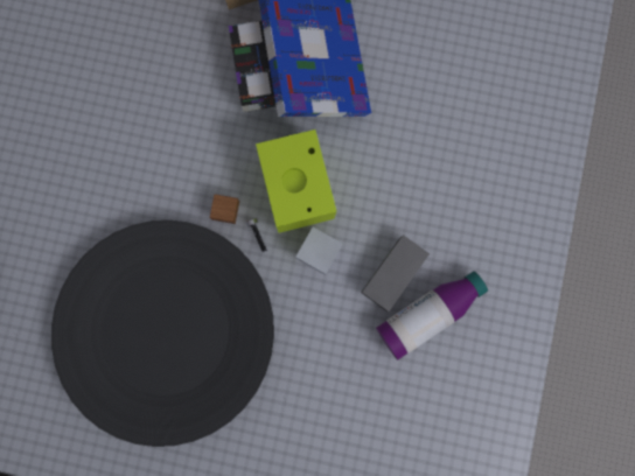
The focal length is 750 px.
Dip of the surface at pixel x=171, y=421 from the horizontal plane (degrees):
23
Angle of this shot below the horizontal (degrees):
85
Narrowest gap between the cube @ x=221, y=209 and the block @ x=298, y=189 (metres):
0.037
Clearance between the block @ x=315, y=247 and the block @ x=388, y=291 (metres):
0.049
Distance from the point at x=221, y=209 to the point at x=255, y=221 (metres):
0.045
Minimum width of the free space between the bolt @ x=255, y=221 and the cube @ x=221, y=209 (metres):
0.013
